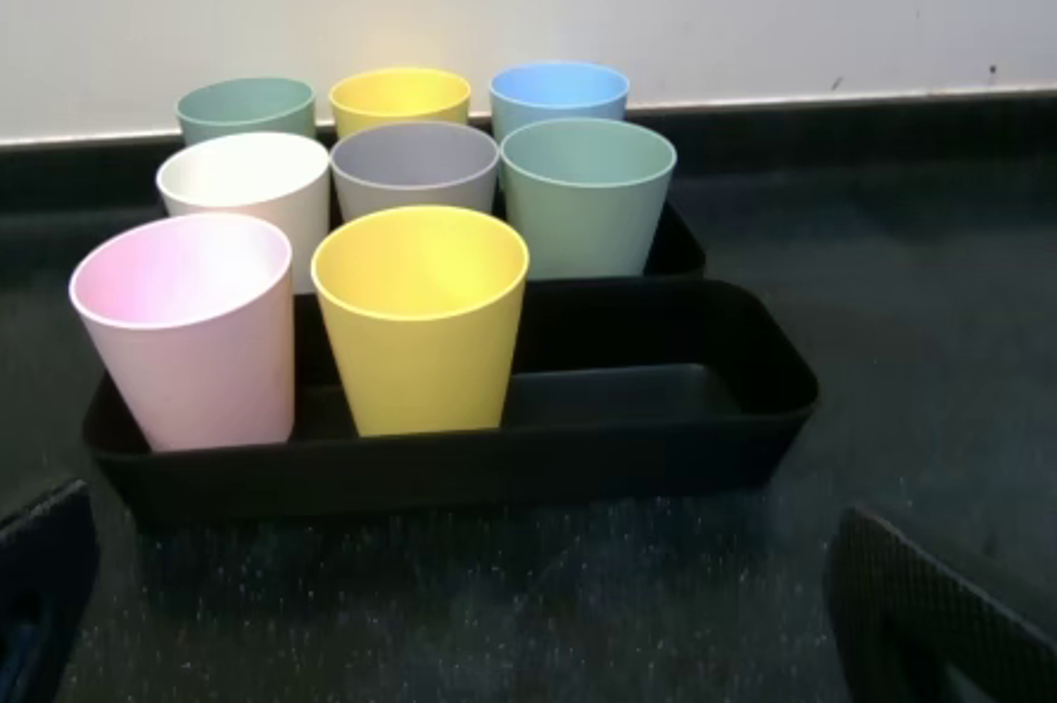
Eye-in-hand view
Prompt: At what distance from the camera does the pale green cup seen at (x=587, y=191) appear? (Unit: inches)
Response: 12.3 inches

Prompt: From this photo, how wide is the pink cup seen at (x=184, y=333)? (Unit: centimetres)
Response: 6.8 centimetres

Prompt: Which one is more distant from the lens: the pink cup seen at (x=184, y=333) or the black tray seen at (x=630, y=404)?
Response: the black tray

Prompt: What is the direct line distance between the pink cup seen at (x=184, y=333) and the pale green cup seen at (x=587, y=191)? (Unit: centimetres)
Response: 16.8 centimetres

